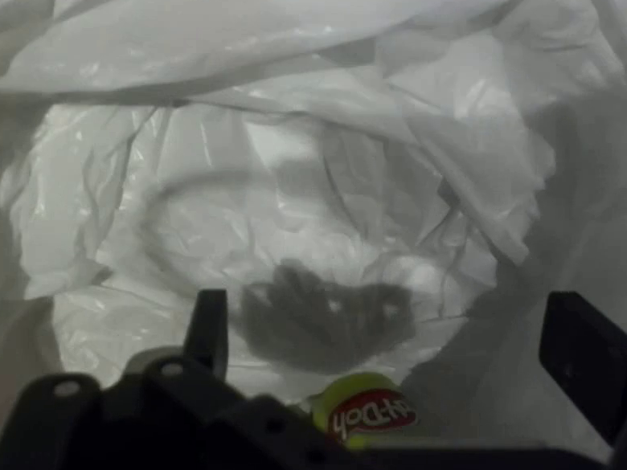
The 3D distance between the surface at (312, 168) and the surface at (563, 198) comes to 9.2 centimeters.
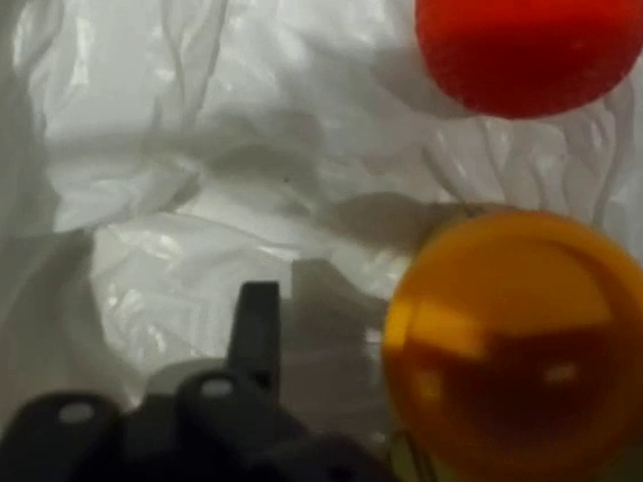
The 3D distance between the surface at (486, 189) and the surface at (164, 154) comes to 7.5 centimeters.
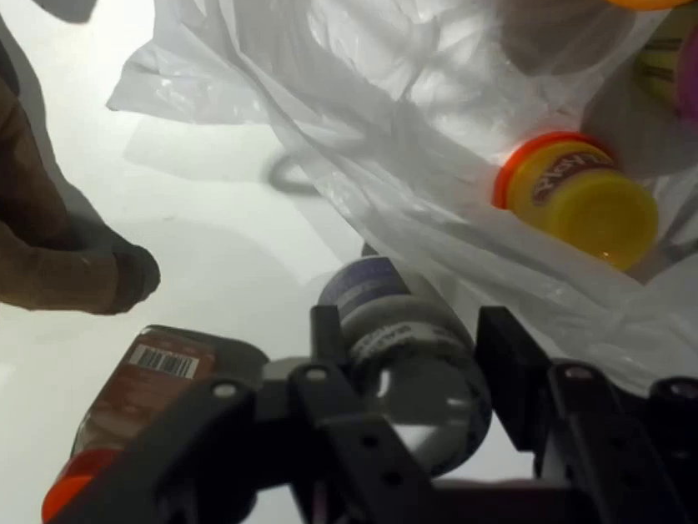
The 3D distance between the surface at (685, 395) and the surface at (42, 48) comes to 26.2 centimeters.
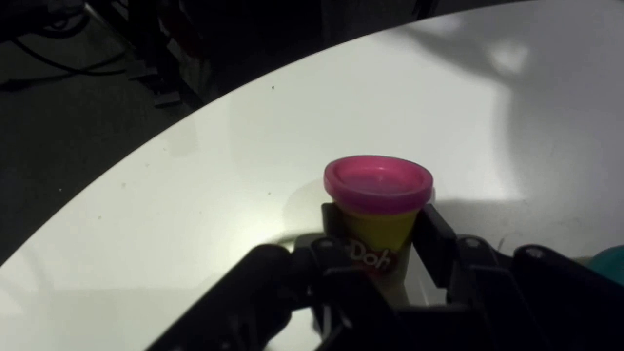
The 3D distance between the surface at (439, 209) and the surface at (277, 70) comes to 13.3 centimeters.
